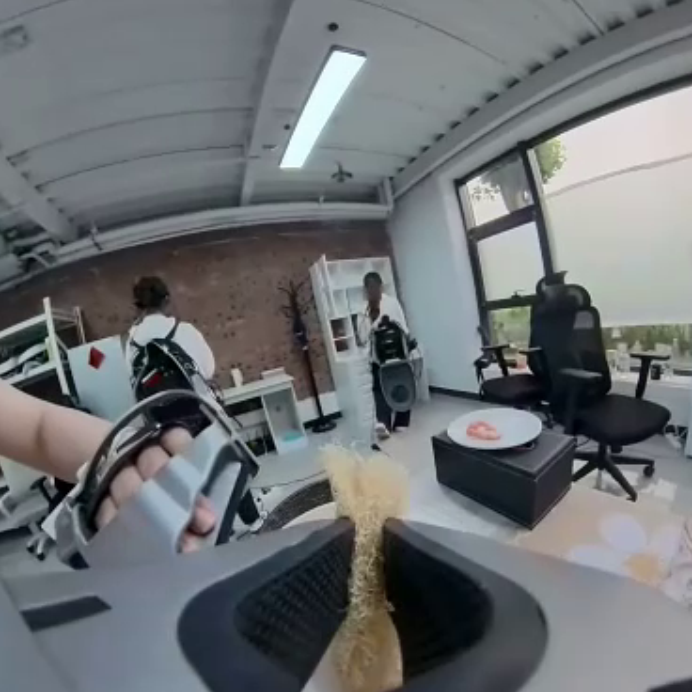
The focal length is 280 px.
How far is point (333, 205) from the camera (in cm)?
302.3
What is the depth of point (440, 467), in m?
0.500
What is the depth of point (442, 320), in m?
3.331
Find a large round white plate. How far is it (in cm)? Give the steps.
Location: (519, 427)
Opposite edges: (448, 428), (540, 428)
Size in pixels = 540 − 448 = 92 px
Real size ≈ 15.3 cm
Distance from the camera = focal length × real size / size in pixels = 280 × 15.3 / 92 = 46.6 cm
